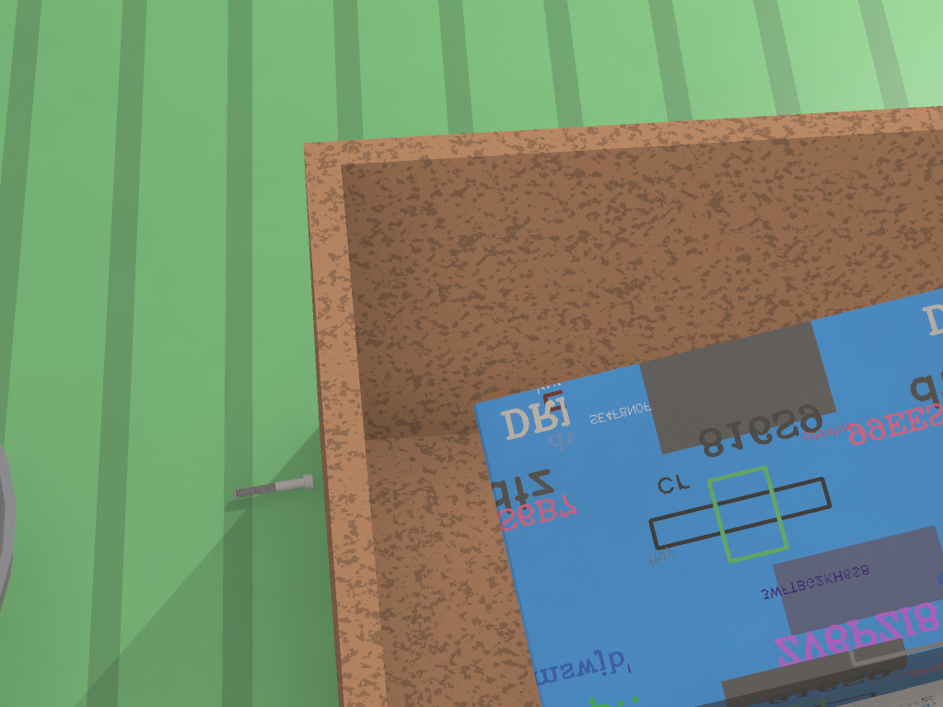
closer to viewer the surface at [583, 693] vs the bolt near [277, 486] = the surface at [583, 693]
the surface at [476, 90] range from camera = 94.9 cm
line length the surface at [859, 63] to the bolt near [277, 486] = 28.6 cm
the surface at [859, 63] vs the surface at [367, 259] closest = the surface at [367, 259]
